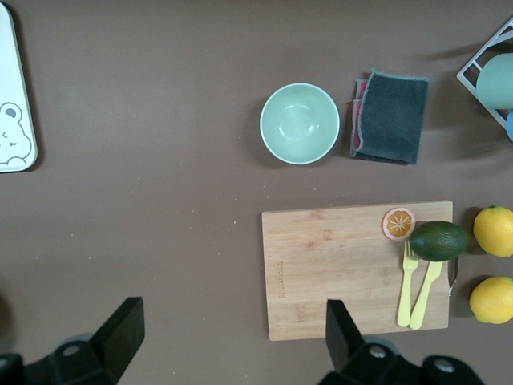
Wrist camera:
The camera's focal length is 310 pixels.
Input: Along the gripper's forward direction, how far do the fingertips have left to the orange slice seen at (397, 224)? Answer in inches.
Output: about 14.2 in
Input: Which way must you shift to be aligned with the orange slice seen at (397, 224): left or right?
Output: right
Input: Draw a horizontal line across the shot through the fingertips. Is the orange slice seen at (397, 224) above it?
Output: yes
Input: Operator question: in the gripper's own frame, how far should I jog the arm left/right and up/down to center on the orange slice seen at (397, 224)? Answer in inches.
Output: 10.0 in right, 1.4 in down
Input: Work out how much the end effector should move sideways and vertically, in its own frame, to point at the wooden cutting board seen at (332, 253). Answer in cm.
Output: 14.2 cm right, 8.6 cm down
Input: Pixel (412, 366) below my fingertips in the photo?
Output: yes
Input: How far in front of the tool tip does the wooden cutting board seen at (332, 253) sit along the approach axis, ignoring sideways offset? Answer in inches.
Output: about 14.4 in
